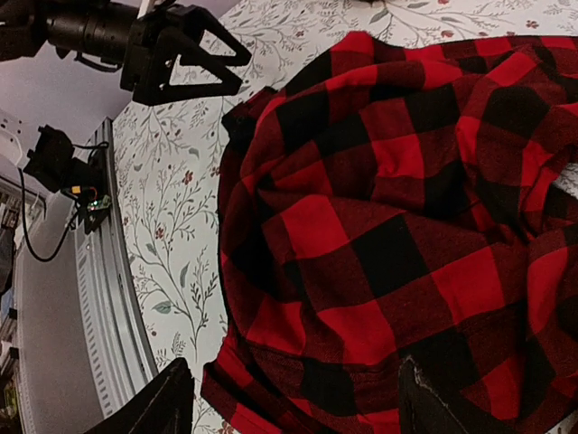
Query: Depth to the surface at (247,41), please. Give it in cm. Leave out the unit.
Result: 43.8
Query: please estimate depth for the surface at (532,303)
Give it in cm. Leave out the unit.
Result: 12.6
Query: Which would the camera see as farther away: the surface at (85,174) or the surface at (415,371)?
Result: surface at (85,174)
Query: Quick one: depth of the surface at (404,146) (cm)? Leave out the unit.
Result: 22.2
